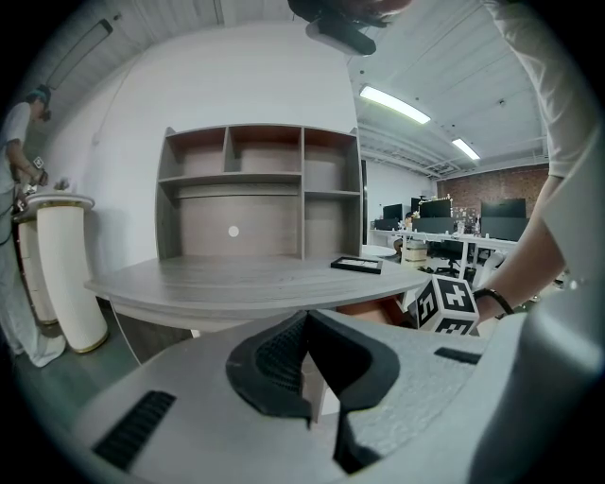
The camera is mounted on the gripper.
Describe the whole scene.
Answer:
A wide fisheye view shows a grey wood desk with a shelved hutch against a white wall, with gripper jaws in the foreground. Someone's arm reaches in from the right, and another person stands by a pale round-topped stand on the left. Behind, there is an office area with monitors, ceiling lights and a brick wall.
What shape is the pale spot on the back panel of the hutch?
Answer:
Round
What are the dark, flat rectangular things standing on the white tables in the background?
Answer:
Computer monitors
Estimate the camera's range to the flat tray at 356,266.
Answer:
~41.8 cm.
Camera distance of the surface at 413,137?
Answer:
~232.6 cm.
